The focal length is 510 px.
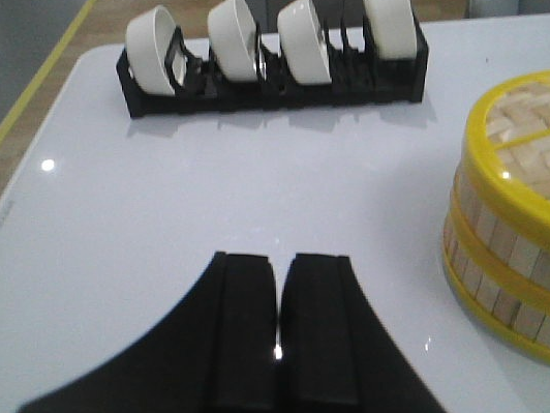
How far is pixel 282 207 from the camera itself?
0.556 meters

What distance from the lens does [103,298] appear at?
48.7 cm

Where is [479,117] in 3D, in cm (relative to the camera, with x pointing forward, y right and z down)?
(41.2, 16.7, -7.3)

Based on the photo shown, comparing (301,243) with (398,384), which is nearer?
(398,384)

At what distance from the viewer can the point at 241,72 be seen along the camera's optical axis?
67.0cm

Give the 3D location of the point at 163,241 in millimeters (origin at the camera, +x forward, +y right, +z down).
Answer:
(532, -116, 36)

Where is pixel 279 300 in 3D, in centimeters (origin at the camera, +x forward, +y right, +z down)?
(49.1, 0.4, 9.0)

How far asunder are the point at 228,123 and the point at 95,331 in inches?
12.75

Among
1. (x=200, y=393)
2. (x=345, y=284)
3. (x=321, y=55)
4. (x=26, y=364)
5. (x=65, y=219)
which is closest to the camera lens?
(x=200, y=393)

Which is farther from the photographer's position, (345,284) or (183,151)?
(183,151)

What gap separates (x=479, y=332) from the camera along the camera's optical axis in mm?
435

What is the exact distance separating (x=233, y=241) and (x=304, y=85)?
0.266 metres

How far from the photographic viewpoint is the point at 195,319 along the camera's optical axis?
0.296ft

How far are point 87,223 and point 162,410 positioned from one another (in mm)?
529

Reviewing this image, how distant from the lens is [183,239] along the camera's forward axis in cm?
53.3

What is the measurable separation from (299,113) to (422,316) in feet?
1.101

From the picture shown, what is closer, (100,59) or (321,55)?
(321,55)

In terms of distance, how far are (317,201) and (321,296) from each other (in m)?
0.462

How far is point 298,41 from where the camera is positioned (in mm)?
628

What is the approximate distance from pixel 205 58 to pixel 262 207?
340mm

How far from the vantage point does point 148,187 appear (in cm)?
59.6

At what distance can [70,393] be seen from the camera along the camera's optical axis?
7.0cm

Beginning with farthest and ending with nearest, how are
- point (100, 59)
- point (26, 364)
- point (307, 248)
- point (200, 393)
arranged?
point (100, 59) > point (307, 248) > point (26, 364) > point (200, 393)
